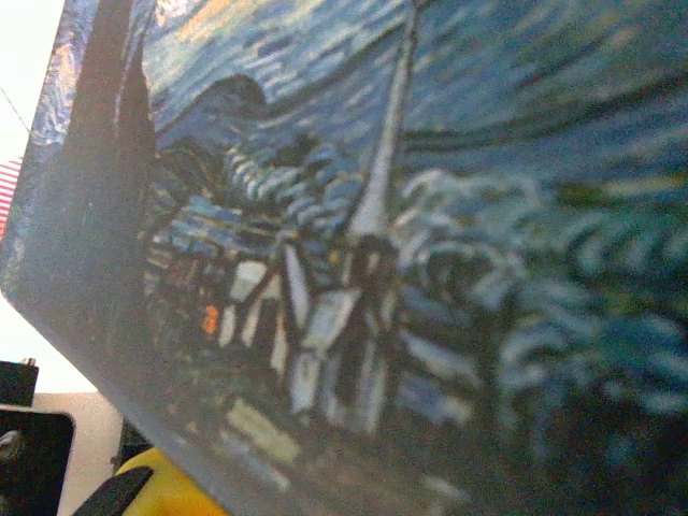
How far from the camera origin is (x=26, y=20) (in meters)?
0.341
